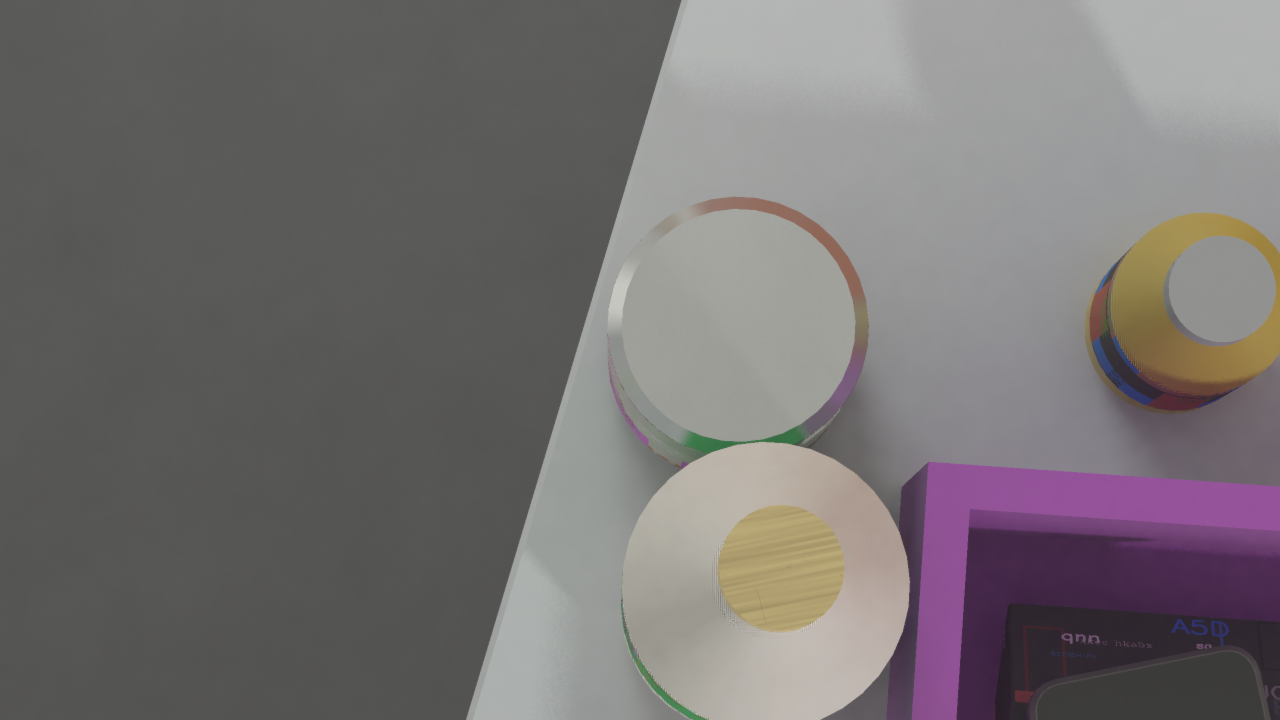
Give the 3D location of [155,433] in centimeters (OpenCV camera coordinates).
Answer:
(-21.5, 3.3, 201.0)

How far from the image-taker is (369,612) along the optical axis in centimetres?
200.3

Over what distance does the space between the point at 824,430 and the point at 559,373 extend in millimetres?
677

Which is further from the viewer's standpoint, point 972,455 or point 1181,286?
point 972,455

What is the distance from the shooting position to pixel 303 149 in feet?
6.630

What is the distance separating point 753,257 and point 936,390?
0.421ft

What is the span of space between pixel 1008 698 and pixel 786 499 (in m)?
0.194

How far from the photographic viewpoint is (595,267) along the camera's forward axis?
6.617 feet

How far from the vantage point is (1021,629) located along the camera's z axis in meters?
1.342

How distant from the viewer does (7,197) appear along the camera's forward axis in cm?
201.8

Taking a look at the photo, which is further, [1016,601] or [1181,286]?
[1016,601]

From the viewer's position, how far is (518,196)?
2020 mm

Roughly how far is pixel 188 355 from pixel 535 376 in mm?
154

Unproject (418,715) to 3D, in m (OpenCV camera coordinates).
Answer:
(-0.098, 0.157, 1.999)

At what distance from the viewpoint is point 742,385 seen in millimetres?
1276

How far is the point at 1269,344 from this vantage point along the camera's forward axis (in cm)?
129.5

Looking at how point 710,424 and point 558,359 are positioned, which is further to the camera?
point 558,359
